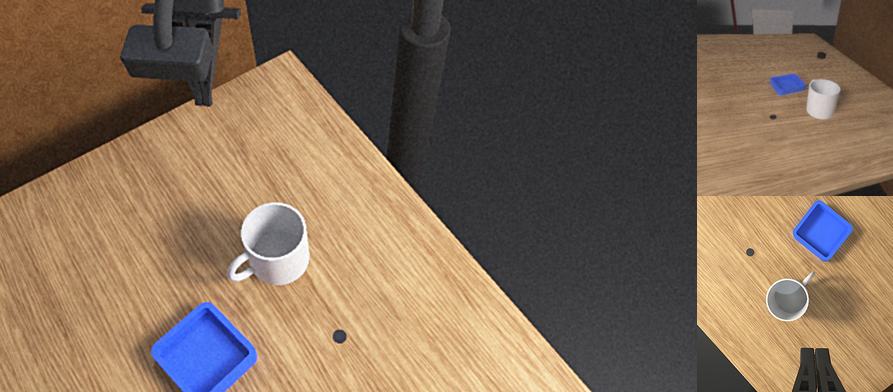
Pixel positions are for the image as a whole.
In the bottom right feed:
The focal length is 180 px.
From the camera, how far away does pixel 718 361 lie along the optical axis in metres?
1.193

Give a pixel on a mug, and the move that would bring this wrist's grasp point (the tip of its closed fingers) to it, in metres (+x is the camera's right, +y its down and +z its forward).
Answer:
(788, 298), offset (-0.027, -0.023, 0.333)

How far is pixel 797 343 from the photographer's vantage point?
0.450 meters

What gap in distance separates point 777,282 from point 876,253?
24.6 centimetres

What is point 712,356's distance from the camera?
119.4cm

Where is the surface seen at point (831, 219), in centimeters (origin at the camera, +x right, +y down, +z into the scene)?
(8.5, -17.4, 41.9)

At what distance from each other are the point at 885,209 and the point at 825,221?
0.460 ft

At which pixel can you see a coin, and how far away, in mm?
[750, 252], 440 mm

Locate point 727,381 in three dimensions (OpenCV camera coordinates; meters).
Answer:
(-0.439, 0.574, 1.199)

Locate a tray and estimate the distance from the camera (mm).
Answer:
(822, 230), 423 mm

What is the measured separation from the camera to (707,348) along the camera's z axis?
3.911 ft

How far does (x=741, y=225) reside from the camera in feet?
1.441

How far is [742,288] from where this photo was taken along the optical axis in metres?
0.450

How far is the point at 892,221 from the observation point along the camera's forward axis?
1.352 ft

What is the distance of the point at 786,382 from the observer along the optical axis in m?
0.459

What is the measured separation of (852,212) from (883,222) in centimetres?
7.7

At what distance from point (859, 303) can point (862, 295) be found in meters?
0.020
